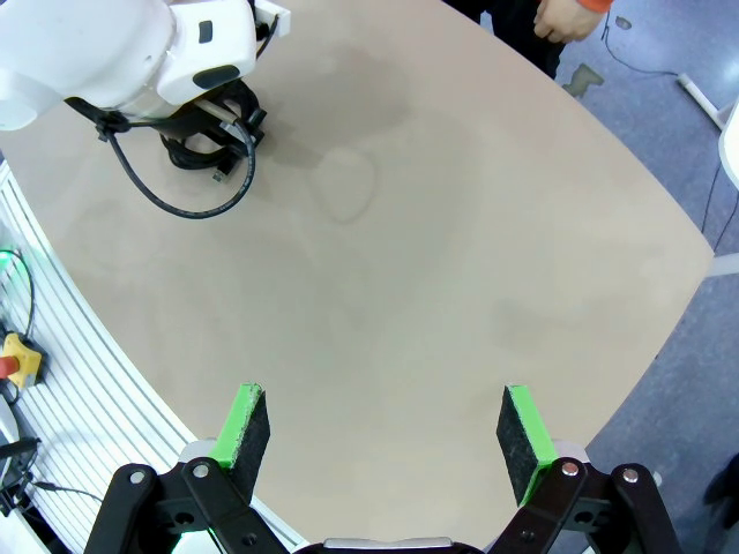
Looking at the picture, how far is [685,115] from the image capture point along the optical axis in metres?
1.277

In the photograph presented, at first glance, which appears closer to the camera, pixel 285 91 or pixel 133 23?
pixel 133 23

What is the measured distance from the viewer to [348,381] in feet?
1.400

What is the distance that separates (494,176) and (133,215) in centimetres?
43.2

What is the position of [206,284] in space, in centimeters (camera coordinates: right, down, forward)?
(-18.3, -0.3, 44.3)

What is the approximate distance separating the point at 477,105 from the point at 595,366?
0.323m

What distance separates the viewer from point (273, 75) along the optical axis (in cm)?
45.5

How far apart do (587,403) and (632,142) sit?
1.350 m

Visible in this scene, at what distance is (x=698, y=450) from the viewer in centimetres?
120.3

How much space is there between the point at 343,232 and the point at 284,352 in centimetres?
14.2

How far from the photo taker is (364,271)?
1.420 feet

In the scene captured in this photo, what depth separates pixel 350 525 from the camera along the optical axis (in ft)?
1.365

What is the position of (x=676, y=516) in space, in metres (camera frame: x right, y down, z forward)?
(1.272, 0.952, 1.193)

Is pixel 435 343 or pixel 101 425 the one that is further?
pixel 101 425

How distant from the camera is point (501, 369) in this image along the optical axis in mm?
417

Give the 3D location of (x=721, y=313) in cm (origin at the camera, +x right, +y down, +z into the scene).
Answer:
(139.8, 10.4, 123.1)

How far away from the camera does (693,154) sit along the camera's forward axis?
4.164 ft

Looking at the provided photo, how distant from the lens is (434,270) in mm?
428

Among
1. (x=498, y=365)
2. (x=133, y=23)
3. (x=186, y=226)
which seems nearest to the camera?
(x=133, y=23)

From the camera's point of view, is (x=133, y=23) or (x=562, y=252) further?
(x=562, y=252)

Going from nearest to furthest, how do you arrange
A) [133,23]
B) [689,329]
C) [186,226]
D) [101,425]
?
[133,23], [186,226], [101,425], [689,329]

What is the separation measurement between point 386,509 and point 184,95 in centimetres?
43.9

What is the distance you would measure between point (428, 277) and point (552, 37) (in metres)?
0.460
